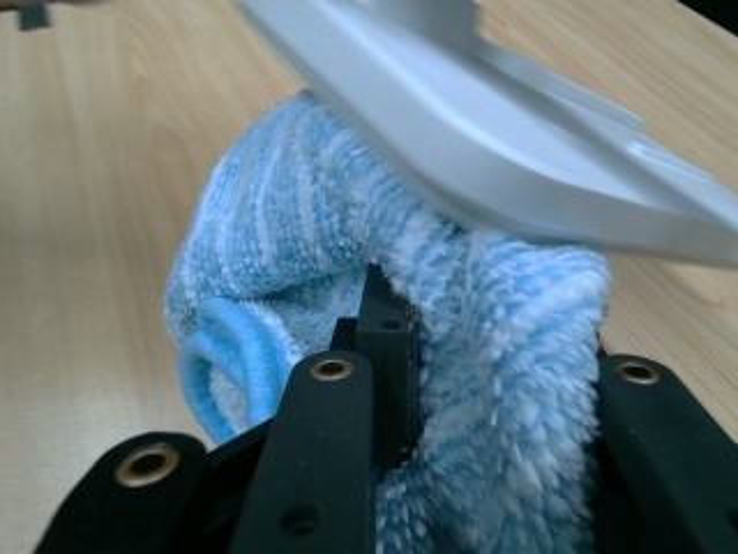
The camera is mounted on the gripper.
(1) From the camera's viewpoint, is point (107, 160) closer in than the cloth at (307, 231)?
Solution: No.
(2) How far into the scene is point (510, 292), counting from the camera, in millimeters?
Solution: 73 millimeters.
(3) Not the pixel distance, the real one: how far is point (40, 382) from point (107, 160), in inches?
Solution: 5.7 inches.
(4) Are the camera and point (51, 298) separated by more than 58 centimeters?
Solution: No.
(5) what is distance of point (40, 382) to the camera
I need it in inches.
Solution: 9.0 inches.
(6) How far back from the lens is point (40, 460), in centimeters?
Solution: 20.8 centimeters.
